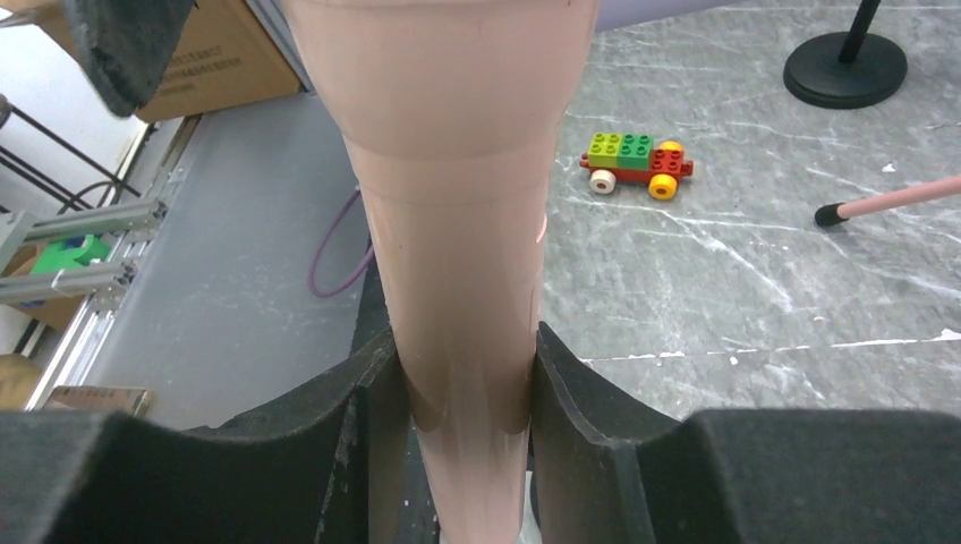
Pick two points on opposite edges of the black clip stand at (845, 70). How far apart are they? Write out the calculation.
Physical size ≈ 11.2 cm
Endpoints: (804, 101), (888, 39)
Size in the image = √((888 − 804)² + (101 − 39)²) = 104 px
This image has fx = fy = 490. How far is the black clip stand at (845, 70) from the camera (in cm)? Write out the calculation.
Depth = focal length × physical size / size in the image = 490 × 11.2 / 104 = 52.8 cm
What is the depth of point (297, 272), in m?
0.61
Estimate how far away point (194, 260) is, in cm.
68.4
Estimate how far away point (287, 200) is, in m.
0.70
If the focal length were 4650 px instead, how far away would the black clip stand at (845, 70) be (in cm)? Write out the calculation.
Depth = focal length × physical size / size in the image = 4650 × 11.2 / 104 = 500.8 cm
